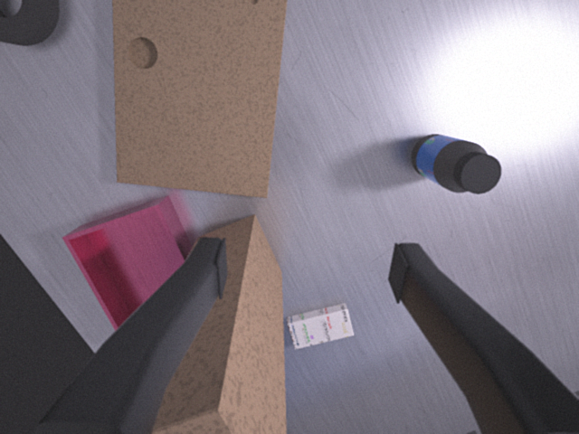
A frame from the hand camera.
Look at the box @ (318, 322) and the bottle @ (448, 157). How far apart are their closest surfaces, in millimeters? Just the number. 156
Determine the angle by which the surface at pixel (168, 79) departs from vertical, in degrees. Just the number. 90
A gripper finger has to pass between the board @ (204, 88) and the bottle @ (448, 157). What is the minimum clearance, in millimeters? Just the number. 134
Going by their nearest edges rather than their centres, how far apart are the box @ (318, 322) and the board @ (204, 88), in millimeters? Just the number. 140
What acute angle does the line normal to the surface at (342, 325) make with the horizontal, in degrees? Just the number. 90
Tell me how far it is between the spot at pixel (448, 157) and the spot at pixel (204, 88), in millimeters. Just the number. 209
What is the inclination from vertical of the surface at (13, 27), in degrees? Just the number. 90
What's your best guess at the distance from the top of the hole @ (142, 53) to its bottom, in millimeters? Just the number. 7
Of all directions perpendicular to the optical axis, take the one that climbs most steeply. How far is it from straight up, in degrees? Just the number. 72
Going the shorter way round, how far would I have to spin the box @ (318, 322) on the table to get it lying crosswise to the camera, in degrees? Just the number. 14
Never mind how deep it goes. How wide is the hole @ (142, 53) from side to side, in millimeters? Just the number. 24
